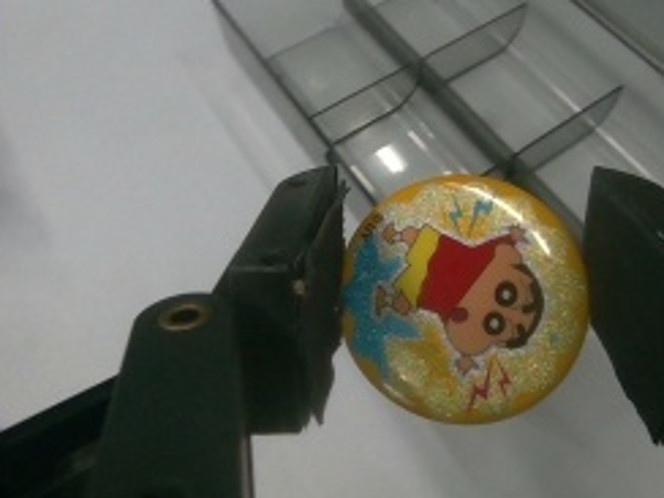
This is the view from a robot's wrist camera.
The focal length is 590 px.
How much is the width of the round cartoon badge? 3.5 cm wide.
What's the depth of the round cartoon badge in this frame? Around 8.4 cm.
